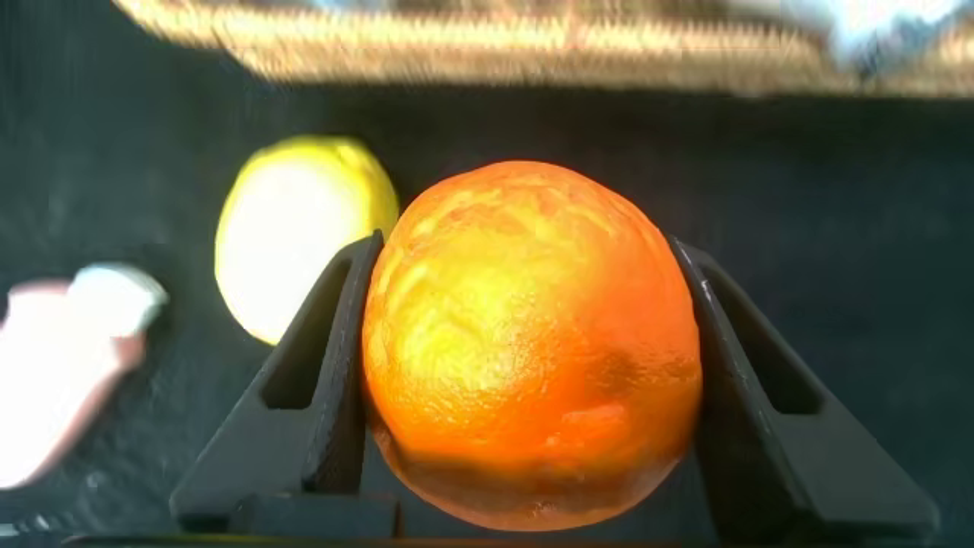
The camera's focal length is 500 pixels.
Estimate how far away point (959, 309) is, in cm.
22.0
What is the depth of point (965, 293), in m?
0.218
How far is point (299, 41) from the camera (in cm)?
13.6
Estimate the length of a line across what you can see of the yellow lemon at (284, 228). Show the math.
True span ≈ 7.4 cm
Edge pixels: (220, 292), (366, 148)
Apparent span = sqrt((366 - 220)^2 + (292 - 148)^2) = 205 px
